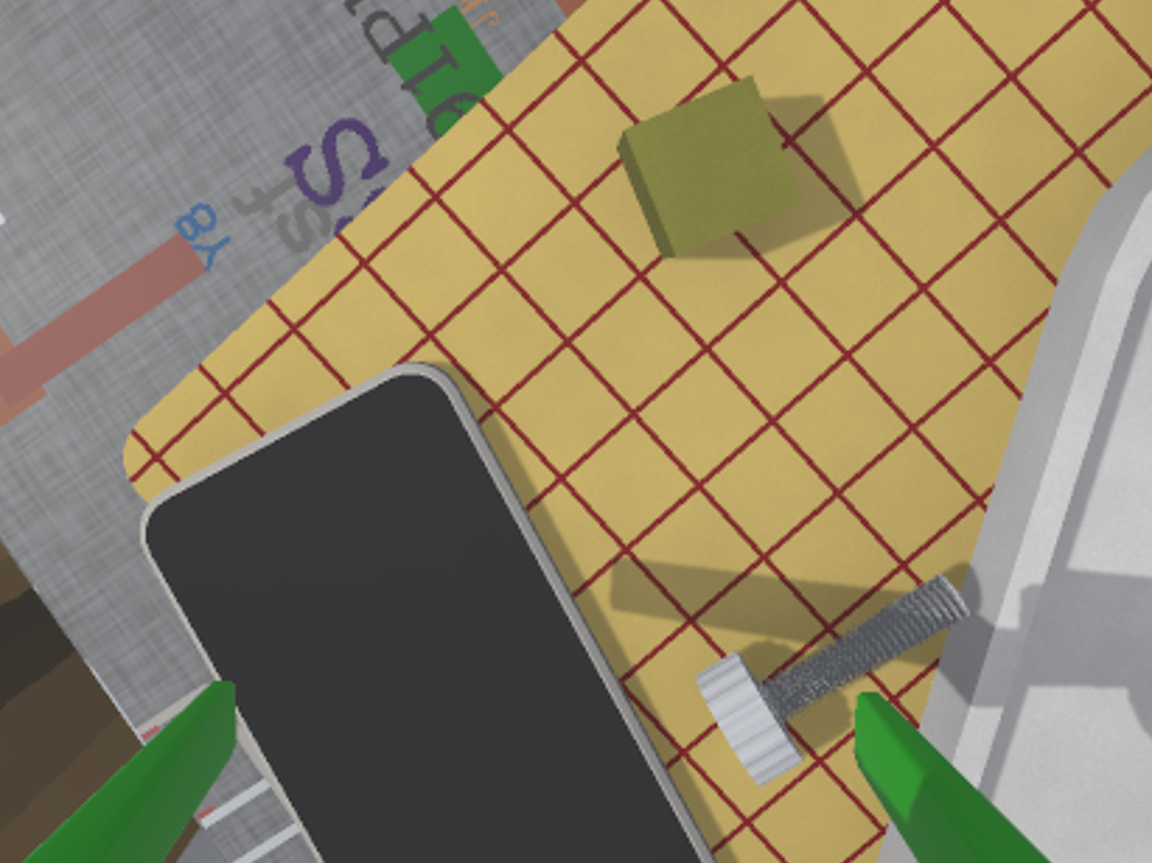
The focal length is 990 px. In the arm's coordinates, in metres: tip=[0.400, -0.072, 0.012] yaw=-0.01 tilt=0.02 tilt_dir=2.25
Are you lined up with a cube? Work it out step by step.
Cube: at (707, 169)
Where the gripper would land: (549, 565)
Error right in the image: about 0.028 m
Error up in the image: about 0.080 m
Image right, in the arm's axes = (cos(yaw), sin(yaw)) = (cos(-0.01), sin(-0.01)) = (1.000, -0.010)
Image up, in the arm's axes = (-sin(yaw), cos(yaw)) = (0.010, 1.000)
Move = error right * image right + error up * image up = 0.028 * (1.000, -0.010) + 0.080 * (0.010, 1.000) = (0.029, 0.080) m
Goal = tip + move = (0.400, -0.072) + (0.029, 0.080) = (0.429, 0.008) m
Distance to move = sqrt(0.029^2 + 0.080^2) = 0.085 m
Lined up (within 0.02 m)? 0.085 >= 0.02, so no
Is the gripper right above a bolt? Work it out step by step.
Bolt: at (766, 707)
Where the gripper would land: (549, 565)
Error right in the image: about 0.042 m
Error up in the image: about -0.022 m
Image right, in the arm's axes = (cos(yaw), sin(yaw)) = (cos(-0.01), sin(-0.01)) = (1.000, -0.010)
Image up, in the arm's axes = (-sin(yaw), cos(yaw)) = (0.010, 1.000)
Move = error right * image right + error up * image up = 0.042 * (1.000, -0.010) + (-0.022) * (0.010, 1.000) = (0.042, -0.022) m
Goal = tip + move = (0.400, -0.072) + (0.042, -0.022) = (0.442, -0.094) m
Distance to move = sqrt(0.042^2 + (-0.022)^2) = 0.047 m
Lined up (within 0.02 m)? 0.047 >= 0.02, so no
